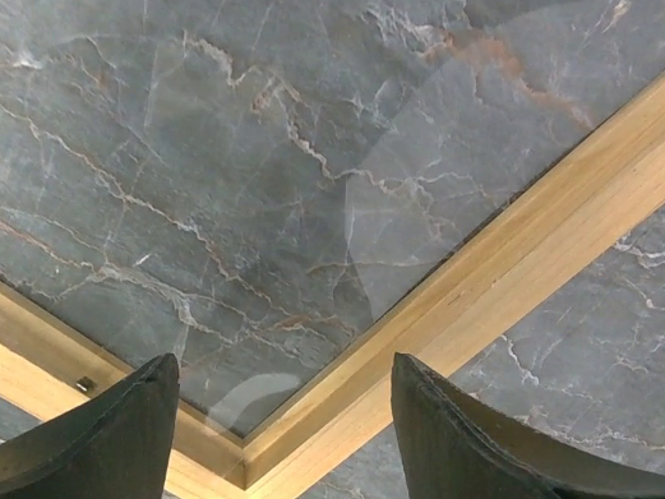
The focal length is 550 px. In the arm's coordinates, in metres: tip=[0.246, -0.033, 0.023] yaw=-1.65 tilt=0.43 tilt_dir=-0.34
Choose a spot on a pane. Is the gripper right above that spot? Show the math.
Pane: pixel (212, 160)
Where the gripper would land: (276, 329)
Offset right in the picture ≈ -0.016 m
Offset up in the picture ≈ 0.051 m
Picture right, in the arm's axes = (cos(yaw), sin(yaw)) = (cos(-1.65), sin(-1.65)) = (-0.079, -0.997)
Picture up, in the arm's axes = (-sin(yaw), cos(yaw)) = (0.997, -0.079)
Move = offset right · picture right + offset up · picture up = -0.016 · (-0.079, -0.997) + 0.051 · (0.997, -0.079) = (0.052, 0.012) m
Target = tip + move = (0.246, -0.033) + (0.052, 0.012) = (0.298, -0.021) m
Length of the move = √(0.052² + 0.012²) = 0.053 m
Lined up (within 0.02 m)? 0.053 ≥ 0.02, so no
